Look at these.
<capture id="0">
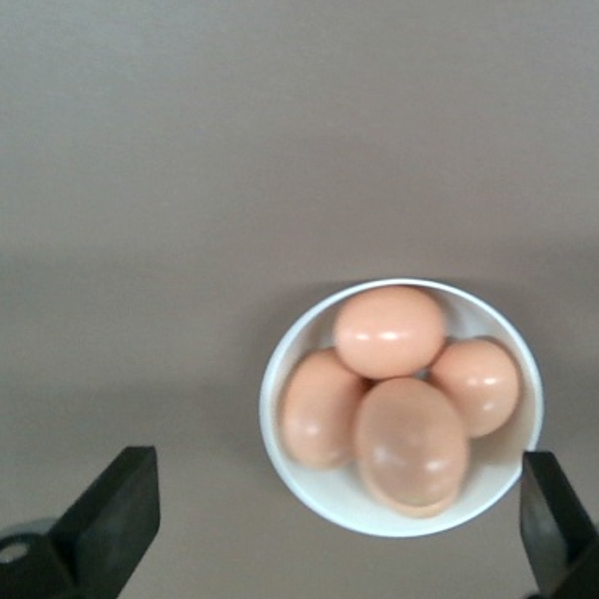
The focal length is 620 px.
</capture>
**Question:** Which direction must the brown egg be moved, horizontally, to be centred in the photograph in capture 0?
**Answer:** left

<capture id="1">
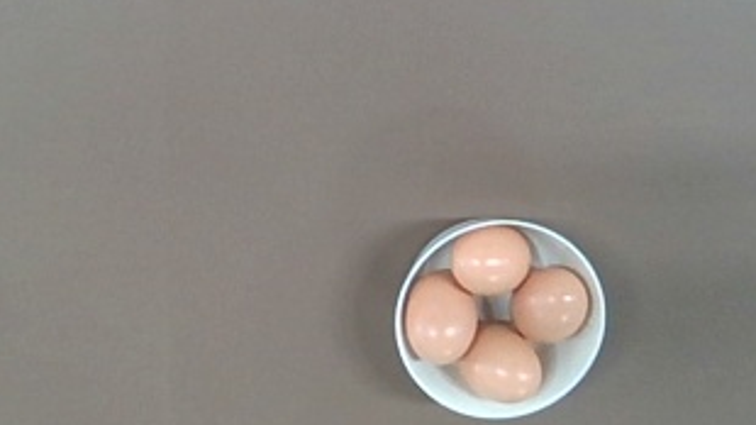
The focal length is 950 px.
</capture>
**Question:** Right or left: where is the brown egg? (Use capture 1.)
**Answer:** right

